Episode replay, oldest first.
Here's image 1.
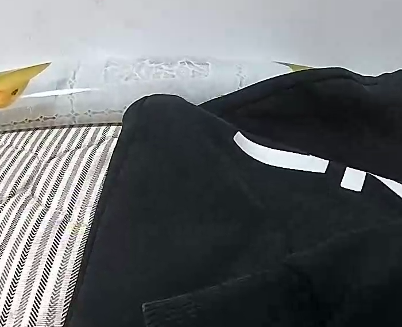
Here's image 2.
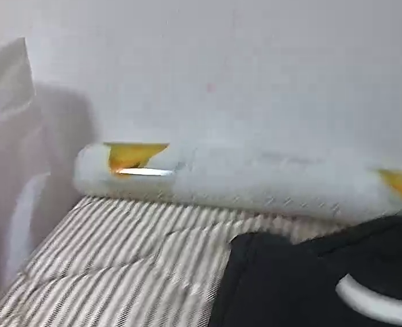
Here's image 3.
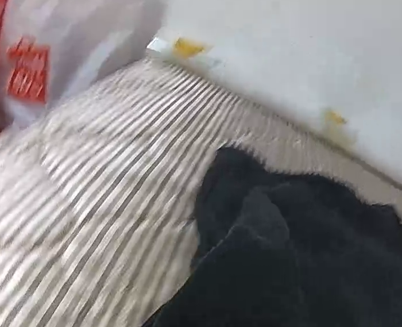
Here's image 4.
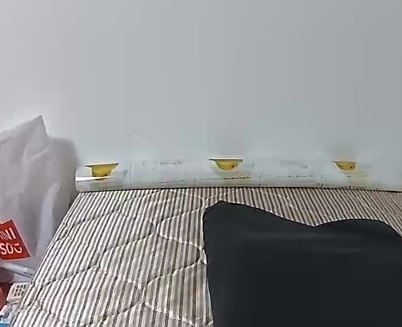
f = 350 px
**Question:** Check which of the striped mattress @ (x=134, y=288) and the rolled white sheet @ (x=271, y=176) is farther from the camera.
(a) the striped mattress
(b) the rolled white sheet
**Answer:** (b)

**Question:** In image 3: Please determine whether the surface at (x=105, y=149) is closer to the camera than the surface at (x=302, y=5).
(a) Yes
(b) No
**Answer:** (a)

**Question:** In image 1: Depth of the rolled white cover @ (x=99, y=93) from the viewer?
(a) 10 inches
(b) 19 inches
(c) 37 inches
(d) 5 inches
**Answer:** (a)

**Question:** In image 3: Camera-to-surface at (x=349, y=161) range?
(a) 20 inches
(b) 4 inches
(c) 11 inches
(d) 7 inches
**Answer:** (a)

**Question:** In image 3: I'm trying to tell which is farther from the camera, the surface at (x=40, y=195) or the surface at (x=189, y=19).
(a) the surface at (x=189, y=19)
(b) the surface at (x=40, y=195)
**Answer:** (a)

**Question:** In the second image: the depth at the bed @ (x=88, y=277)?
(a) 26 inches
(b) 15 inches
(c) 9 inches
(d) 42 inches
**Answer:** (c)

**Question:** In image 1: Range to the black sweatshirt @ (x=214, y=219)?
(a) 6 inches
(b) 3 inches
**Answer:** (a)

